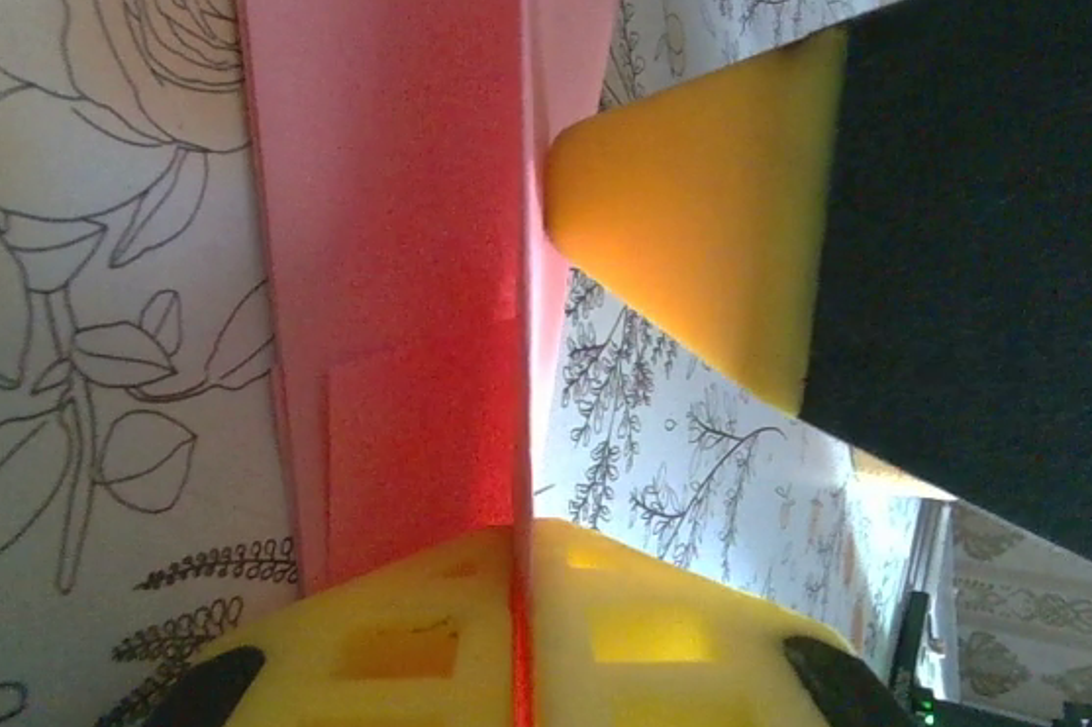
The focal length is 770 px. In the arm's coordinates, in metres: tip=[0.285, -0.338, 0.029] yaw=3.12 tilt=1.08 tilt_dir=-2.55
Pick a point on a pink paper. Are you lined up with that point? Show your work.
Pink paper: at (426, 44)
Spot straight below the gripper: (439, 544)
Gap right in the image ≈ -0.009 m
Gap up in the image ≈ 0.064 m
Image right, in the arm's axes = (cos(yaw), sin(yaw)) = (cos(3.12), sin(3.12)) = (-1.000, 0.022)
Image up, in the arm's axes = (-sin(yaw), cos(yaw)) = (-0.022, -1.000)
Move = gap right × image right + gap up × image up = -0.009 × (-1.000, 0.022) + 0.064 × (-0.022, -1.000) = (0.008, -0.064) m
New position = tip + move = (0.285, -0.338) + (0.008, -0.064) = (0.293, -0.402) m
Distance to move = √(0.008² + (-0.064)²) = 0.064 m
Lined up (within 0.02 m)? 0.064 ≥ 0.02, so no
